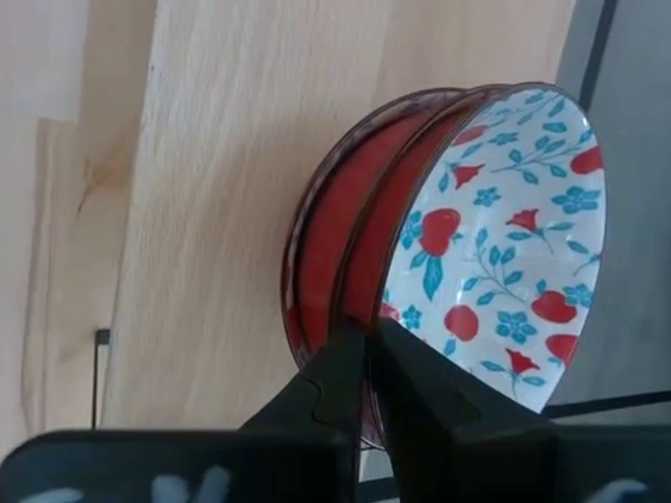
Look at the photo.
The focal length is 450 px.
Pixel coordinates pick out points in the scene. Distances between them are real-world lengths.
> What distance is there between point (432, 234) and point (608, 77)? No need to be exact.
186 cm.
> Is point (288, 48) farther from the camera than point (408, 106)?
Yes.
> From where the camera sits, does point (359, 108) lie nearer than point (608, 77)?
Yes.
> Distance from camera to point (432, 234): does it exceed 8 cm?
Yes.
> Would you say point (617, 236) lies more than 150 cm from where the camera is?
Yes.
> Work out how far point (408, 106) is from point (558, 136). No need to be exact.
5 cm.
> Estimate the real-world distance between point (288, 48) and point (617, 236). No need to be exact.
208 cm.
